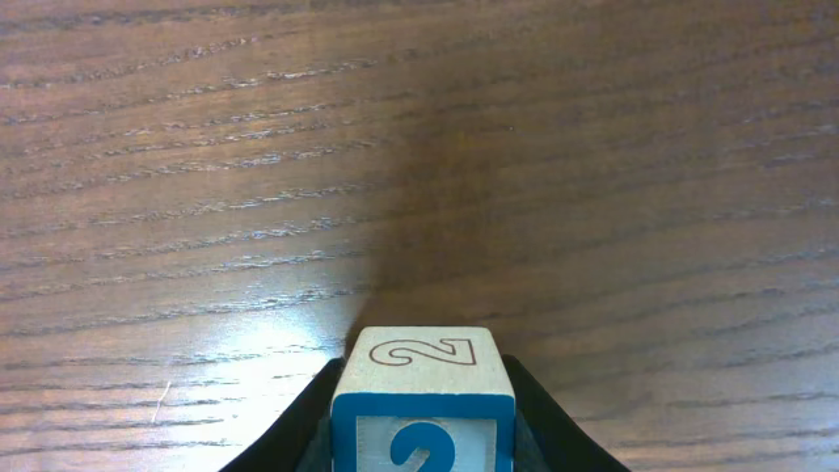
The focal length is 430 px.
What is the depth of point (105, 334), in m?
0.101
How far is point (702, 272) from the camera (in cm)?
9.3
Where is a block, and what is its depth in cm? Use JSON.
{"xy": [424, 400], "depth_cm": 6.6}
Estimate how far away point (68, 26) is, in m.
0.091
